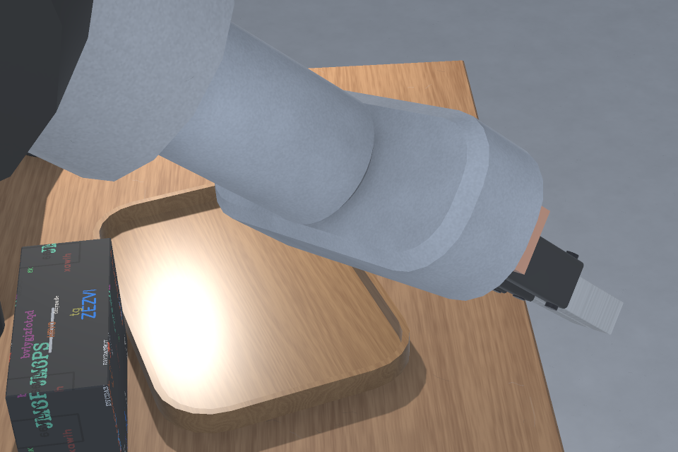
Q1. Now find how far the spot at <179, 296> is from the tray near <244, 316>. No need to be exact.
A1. 0.06 m

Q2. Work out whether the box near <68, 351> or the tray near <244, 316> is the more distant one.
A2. the tray

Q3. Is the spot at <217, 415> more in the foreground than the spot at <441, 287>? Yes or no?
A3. no

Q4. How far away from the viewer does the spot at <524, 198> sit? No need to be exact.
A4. 0.38 m

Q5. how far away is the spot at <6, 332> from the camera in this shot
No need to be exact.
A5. 1.04 m

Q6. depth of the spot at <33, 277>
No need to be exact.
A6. 0.93 m

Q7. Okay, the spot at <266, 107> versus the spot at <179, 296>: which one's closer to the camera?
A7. the spot at <266, 107>

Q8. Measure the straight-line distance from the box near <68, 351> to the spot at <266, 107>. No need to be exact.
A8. 0.54 m

